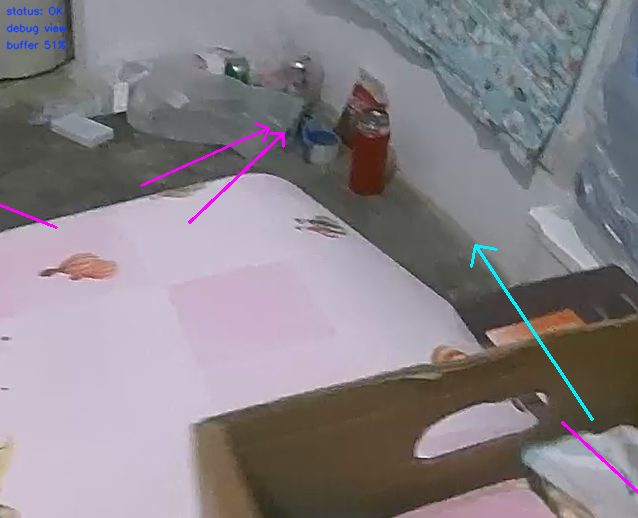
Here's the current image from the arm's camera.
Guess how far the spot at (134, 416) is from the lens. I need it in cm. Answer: ~40.2 cm
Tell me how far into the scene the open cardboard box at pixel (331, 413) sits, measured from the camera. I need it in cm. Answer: ~27.5 cm
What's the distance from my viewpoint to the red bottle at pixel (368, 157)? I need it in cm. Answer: ~156.3 cm
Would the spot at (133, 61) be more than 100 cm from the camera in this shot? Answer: yes
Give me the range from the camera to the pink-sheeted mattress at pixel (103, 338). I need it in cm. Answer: ~45.6 cm
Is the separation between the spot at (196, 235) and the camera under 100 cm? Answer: yes
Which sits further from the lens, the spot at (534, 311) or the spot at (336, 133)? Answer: the spot at (336, 133)
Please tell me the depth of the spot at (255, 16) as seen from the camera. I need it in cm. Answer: ~197.6 cm
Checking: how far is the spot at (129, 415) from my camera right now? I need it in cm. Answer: ~40.2 cm
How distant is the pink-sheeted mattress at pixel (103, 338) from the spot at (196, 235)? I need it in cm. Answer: ~13.7 cm
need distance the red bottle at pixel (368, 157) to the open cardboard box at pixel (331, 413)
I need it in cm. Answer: ~132.3 cm
